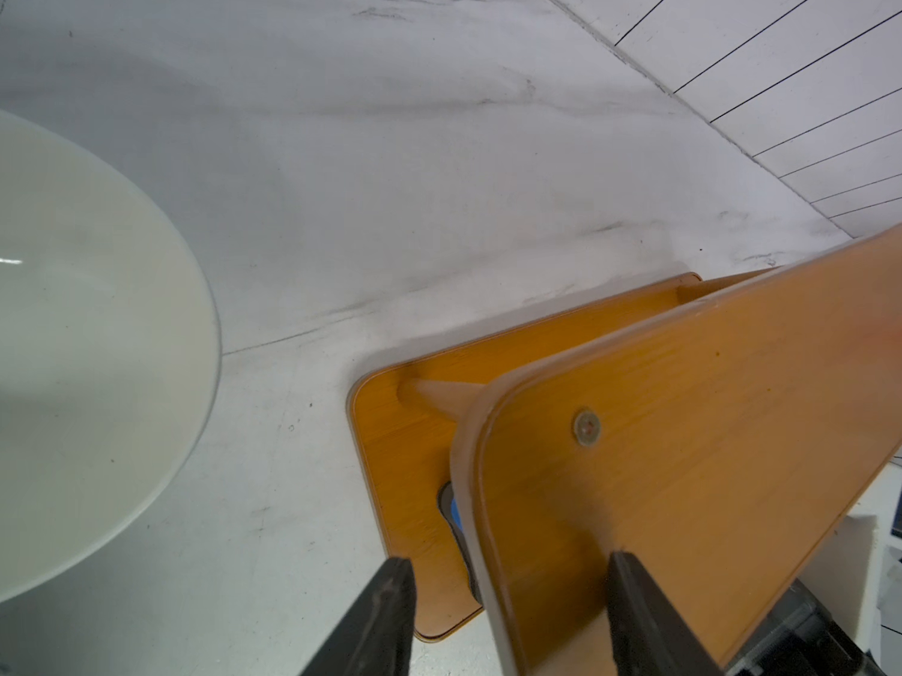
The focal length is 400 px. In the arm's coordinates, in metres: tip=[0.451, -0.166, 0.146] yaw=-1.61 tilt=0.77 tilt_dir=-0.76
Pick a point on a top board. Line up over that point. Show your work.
Top board: pixel (713, 449)
Spot straight below the gripper: (499, 571)
Error right in the picture ≈ 0.056 m
Error up in the picture ≈ 0.024 m
Picture right, in the arm's axes = (cos(yaw), sin(yaw)) = (cos(-1.61), sin(-1.61)) = (-0.039, -0.999)
Picture up, in the arm's axes = (-sin(yaw), cos(yaw)) = (0.999, -0.039)
Move = error right × picture right + error up × picture up = 0.056 × (-0.039, -0.999) + 0.024 × (0.999, -0.039) = (0.022, -0.057) m
New position = tip + move = (0.451, -0.166) + (0.022, -0.057) = (0.473, -0.223) m
Length of the move = √(0.022² + (-0.057)²) = 0.061 m
Lined up to begin with (within 0.02 m)? 0.061 ≥ 0.02, so no
